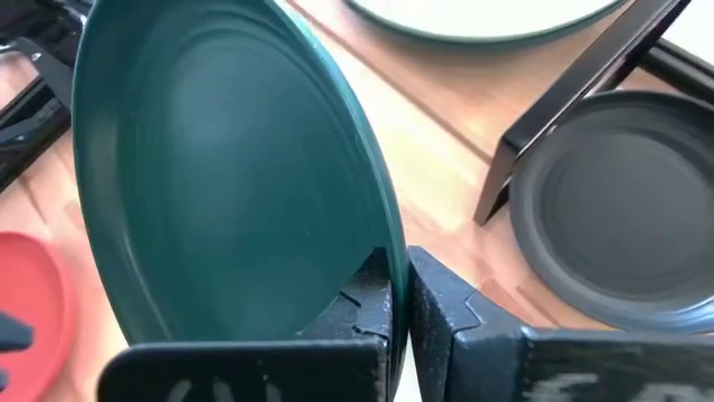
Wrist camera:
1. Is the spot at pixel (22, 297) farther from the camera than the spot at pixel (133, 210)? Reply YES or NO.
YES
2. distance camera the spot at pixel (359, 84)
Measure in cm. Round it.
roughly 38 cm
3. The spot at pixel (357, 20): how much farther than the spot at pixel (254, 76), in cm? Round it.
roughly 10 cm
